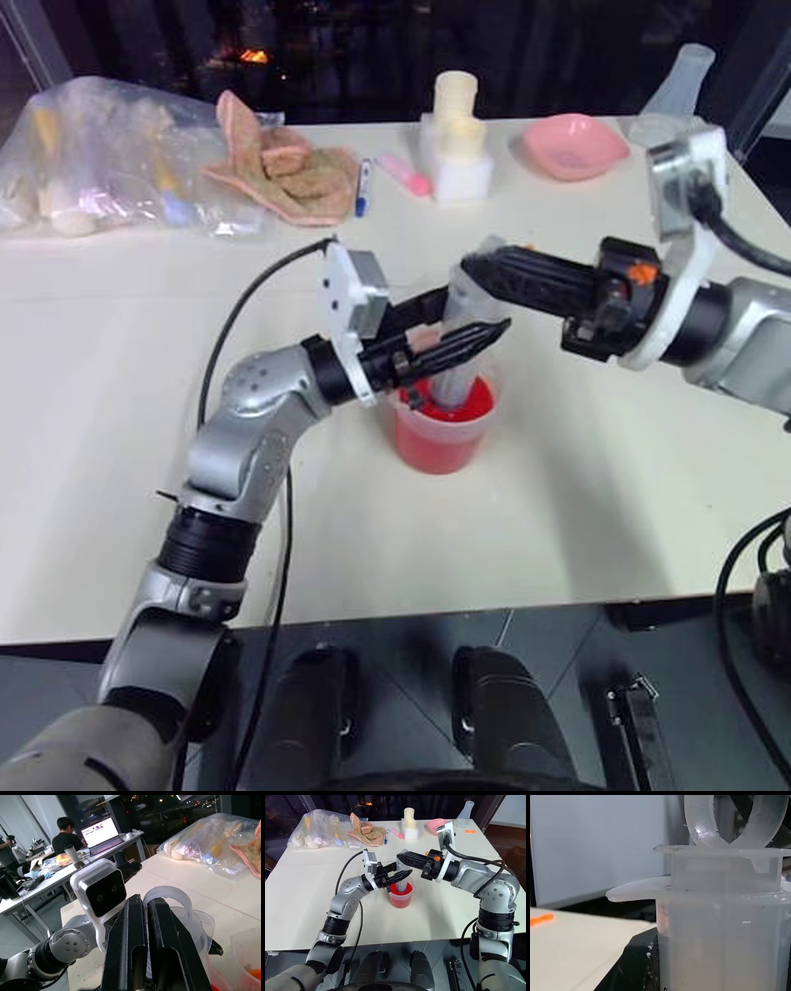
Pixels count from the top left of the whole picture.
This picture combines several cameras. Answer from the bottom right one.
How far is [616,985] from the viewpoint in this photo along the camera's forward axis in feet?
0.232

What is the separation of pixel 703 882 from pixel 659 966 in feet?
0.089

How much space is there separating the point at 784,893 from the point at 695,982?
3.1cm

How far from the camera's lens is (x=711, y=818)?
0.081 meters

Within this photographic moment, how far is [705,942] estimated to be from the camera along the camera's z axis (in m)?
0.072

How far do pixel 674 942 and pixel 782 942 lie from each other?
0.088 feet

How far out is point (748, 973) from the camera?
0.071m

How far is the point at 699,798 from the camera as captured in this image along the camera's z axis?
0.267 feet

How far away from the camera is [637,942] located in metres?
0.087

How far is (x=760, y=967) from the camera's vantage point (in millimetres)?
72

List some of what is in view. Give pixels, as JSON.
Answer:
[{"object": "clear syringe", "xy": [719, 981]}]

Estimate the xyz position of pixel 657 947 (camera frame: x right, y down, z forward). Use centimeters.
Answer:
(-0.1, 1.5, 8.6)

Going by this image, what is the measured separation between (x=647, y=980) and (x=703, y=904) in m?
0.022

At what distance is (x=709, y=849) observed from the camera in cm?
7.3

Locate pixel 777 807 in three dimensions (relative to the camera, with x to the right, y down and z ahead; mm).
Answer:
(29, -21, 77)
